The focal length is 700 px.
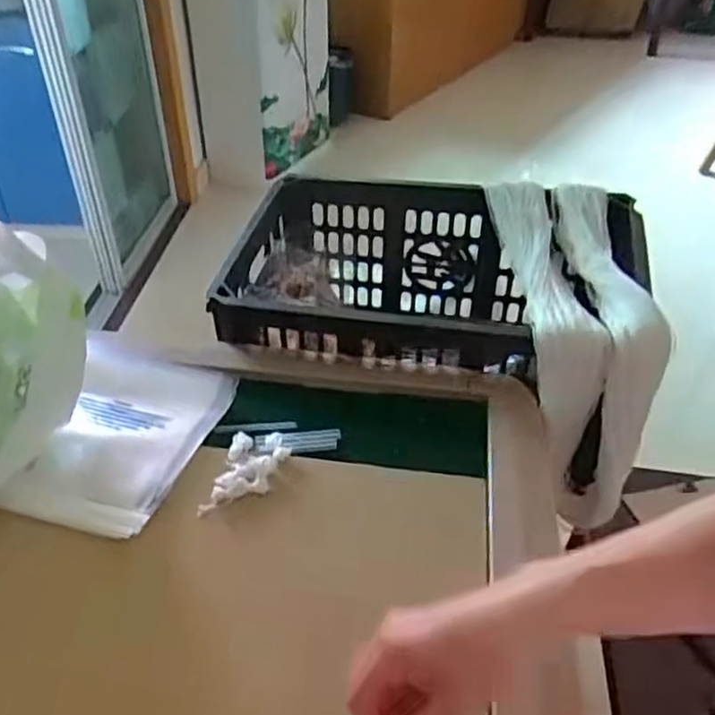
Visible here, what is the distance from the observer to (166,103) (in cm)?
253.4

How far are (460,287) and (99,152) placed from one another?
157.7cm

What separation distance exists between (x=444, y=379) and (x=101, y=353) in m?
0.359

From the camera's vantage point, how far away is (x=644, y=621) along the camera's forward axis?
42.4 cm

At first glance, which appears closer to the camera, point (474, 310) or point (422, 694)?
point (422, 694)

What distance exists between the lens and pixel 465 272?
3.246 feet

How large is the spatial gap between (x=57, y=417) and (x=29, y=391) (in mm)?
45

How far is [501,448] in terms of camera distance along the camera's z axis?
29.68 inches

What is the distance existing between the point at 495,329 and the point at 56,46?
1.851m

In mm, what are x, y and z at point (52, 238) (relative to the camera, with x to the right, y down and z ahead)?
(-1017, -397, 2238)

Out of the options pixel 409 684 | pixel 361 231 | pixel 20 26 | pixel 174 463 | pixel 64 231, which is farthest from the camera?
pixel 64 231

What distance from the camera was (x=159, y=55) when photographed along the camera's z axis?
2.484m

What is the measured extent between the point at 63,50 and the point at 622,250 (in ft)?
5.844

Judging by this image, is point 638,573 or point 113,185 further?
point 113,185

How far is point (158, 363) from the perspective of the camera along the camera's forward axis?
0.712 metres

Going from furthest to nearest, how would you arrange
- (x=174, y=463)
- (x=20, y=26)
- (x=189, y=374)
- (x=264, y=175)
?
(x=264, y=175) → (x=20, y=26) → (x=189, y=374) → (x=174, y=463)

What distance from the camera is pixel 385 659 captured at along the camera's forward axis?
40.1cm

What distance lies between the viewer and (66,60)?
6.502ft

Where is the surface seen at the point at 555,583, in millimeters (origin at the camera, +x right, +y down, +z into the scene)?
(110, 129, 414)

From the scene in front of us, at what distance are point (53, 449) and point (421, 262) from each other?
1.864 ft

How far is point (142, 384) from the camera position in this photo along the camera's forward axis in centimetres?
69.6

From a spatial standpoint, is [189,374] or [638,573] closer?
[638,573]

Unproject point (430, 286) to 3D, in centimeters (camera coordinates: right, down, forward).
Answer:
(9.9, -10.0, 101.5)
